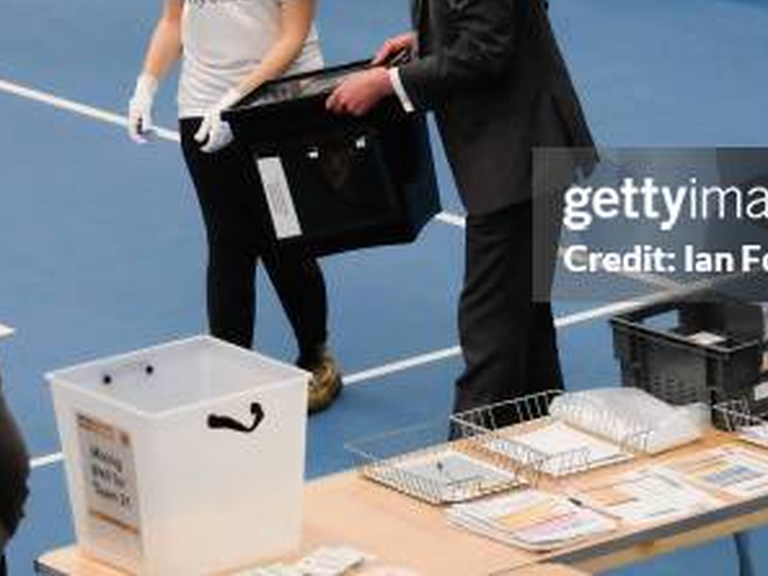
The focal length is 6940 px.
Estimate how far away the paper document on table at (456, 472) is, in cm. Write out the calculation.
Endpoints: (398, 490), (505, 468)
Real size ≈ 23.4 cm
Apparent size = sqrt((505 - 398)^2 + (490 - 468)^2) = 109 px
Distance from the camera = focal length * real size / apparent size = 6940 * 23.4 / 109 = 1489.9 cm
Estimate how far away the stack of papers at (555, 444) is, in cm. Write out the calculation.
Endpoints: (479, 438), (631, 458)
Real size ≈ 33.7 cm
Apparent size = sqrt((631 - 479)^2 + (458 - 438)^2) = 153 px
Distance from the camera = focal length * real size / apparent size = 6940 * 33.7 / 153 = 1528.6 cm
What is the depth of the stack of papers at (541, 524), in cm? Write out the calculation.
Endpoints: (454, 505), (606, 534)
Real size ≈ 32.1 cm
Apparent size = sqrt((606 - 454)^2 + (534 - 505)^2) = 155 px
Distance from the camera = focal length * real size / apparent size = 6940 * 32.1 / 155 = 1437.3 cm
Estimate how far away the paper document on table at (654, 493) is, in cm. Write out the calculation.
Endpoints: (570, 495), (720, 503)
Real size ≈ 31.6 cm
Apparent size = sqrt((720 - 570)^2 + (503 - 495)^2) = 150 px
Distance from the camera = focal length * real size / apparent size = 6940 * 31.6 / 150 = 1462.0 cm
